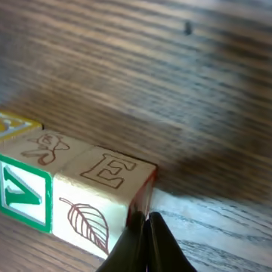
the spot at pixel (x=127, y=167) camera distance ... 102 millimetres.
estimated depth of the spot at pixel (x=214, y=94) ... 89 millimetres.
the spot at pixel (x=117, y=48) depth (from camera) ... 97 millimetres.
sensor-to-spot at pixel (x=96, y=58) distance ... 101 millimetres.
the spot at pixel (x=96, y=58) to the spot at pixel (x=214, y=94) straight line ... 49 millimetres.
